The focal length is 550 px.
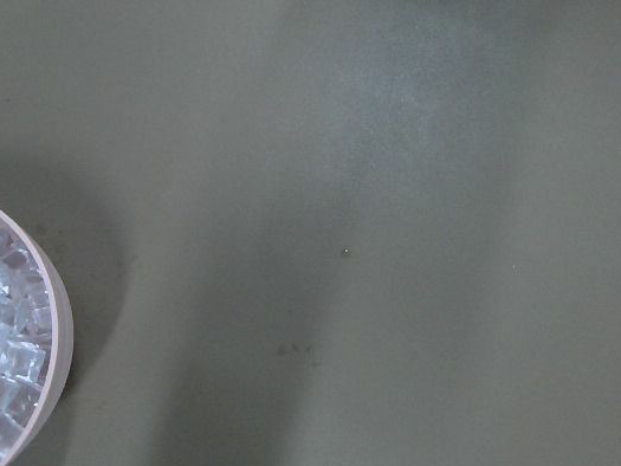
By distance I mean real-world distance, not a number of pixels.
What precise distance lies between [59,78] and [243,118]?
0.516 ft

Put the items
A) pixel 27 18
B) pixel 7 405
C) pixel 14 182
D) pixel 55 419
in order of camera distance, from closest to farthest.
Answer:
pixel 7 405
pixel 55 419
pixel 14 182
pixel 27 18

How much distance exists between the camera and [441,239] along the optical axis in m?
0.42

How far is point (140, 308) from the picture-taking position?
1.345 feet

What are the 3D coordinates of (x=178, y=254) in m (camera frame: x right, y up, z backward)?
(-0.102, -0.017, -0.418)

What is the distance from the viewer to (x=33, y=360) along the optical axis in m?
0.35

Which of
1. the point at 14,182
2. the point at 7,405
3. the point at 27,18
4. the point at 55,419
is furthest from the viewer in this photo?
the point at 27,18

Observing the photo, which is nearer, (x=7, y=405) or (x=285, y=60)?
(x=7, y=405)

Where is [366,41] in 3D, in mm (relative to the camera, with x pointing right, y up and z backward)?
(45, 156, -452)

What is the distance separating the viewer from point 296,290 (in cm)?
41.3

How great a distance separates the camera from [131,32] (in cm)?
45.4

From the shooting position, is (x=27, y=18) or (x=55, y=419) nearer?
(x=55, y=419)

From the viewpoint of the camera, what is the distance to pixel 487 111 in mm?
440

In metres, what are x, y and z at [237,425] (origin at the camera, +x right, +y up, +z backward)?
(-0.053, -0.140, -0.394)

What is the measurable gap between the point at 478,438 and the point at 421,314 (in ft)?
0.31

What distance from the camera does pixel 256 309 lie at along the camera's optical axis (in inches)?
16.15

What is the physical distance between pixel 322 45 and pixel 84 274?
0.866 ft

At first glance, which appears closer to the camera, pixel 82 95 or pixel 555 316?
pixel 555 316

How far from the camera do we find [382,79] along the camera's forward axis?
1.461ft

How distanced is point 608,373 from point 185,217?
0.33 metres

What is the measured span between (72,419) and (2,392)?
0.221 ft

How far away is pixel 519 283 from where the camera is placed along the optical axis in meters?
0.41

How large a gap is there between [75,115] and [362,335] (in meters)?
0.29
